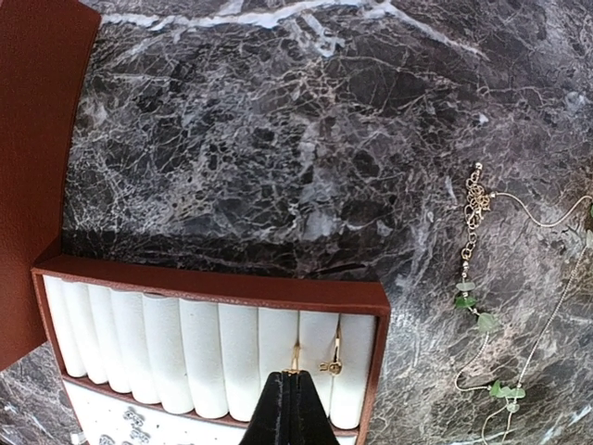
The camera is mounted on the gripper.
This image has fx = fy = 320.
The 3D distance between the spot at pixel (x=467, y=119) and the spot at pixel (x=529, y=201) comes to 0.044 metres.
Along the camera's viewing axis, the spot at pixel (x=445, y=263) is 0.115 metres out.
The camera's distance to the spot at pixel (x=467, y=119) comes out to 0.104 metres.
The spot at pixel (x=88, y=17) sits 0.105 metres from the camera.
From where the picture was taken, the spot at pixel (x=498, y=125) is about 0.103 metres away.
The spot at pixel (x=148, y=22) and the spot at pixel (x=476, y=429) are 0.260 metres apart.
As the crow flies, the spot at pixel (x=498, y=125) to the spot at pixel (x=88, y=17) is 0.184 metres.
